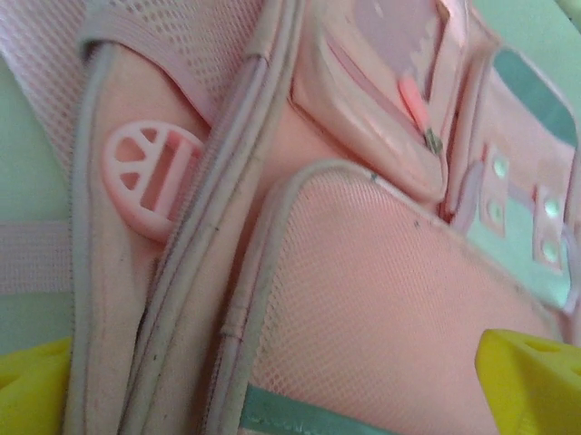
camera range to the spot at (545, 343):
8 centimeters.
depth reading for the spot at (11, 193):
10 centimeters.
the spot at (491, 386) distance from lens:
9 centimeters.
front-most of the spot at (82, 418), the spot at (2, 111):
The spot at (82, 418).
